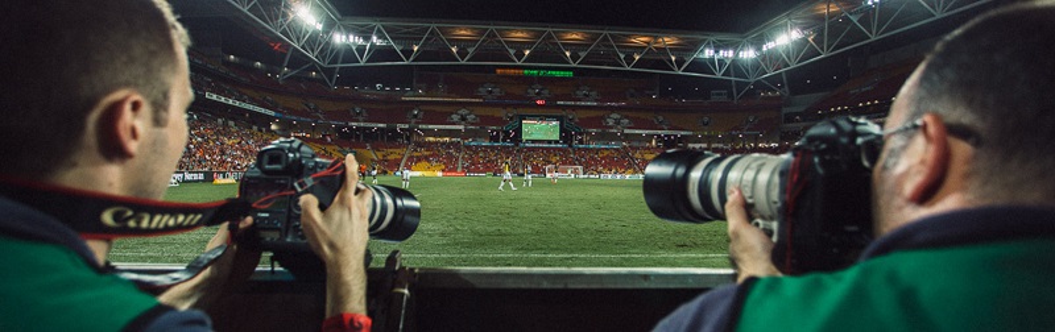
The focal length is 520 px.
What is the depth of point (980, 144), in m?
0.503
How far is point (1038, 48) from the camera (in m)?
0.495
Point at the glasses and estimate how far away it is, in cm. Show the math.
Pixel: (880, 138)
Opposite edges: (861, 148), (973, 129)
Span in pixels = sqrt((973 - 861)^2 + (148 - 129)^2) = 114 px
Physical span: about 13.0 cm
Distance from the camera = focal length * physical span / span in pixels = 520 * 13.0 / 114 = 59.3 cm
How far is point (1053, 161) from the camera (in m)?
0.484
